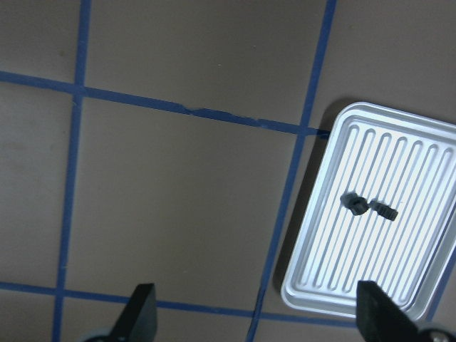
Prompt: Distance from the end of the fingers to the ribbed metal tray at pixel x=390, y=156, please. [mm] Roughly is fine. Reply in plain English.
Response: The gap between the jaw tips and the ribbed metal tray at pixel x=390, y=156 is about 291 mm.

